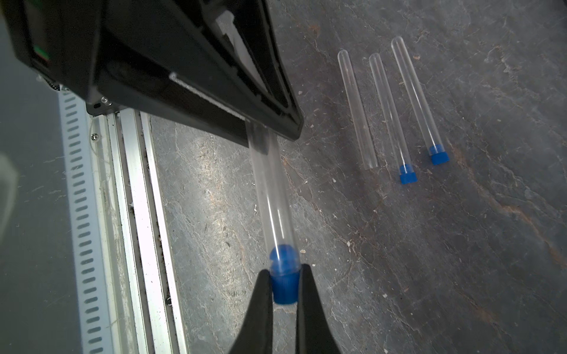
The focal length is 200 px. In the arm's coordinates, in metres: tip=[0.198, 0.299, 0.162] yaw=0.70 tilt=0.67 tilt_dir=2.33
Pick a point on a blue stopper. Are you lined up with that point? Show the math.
Blue stopper: at (285, 288)
Spot straight below the gripper: (280, 284)
Offset right in the picture ≈ 0.003 m
Offset up in the picture ≈ 0.003 m
Picture right, in the arm's axes = (cos(yaw), sin(yaw)) = (cos(0.70), sin(0.70)) = (0.765, 0.644)
Picture up, in the arm's axes = (-sin(yaw), cos(yaw)) = (-0.644, 0.765)
Move = offset right × picture right + offset up × picture up = 0.003 × (0.765, 0.644) + 0.003 × (-0.644, 0.765) = (0.000, 0.004) m
Target = tip + move = (0.198, 0.299) + (0.000, 0.004) = (0.198, 0.303) m
Length of the move = √(0.000² + 0.004²) = 0.004 m
Lined up (within 0.02 m)? 0.004 < 0.02, so yes
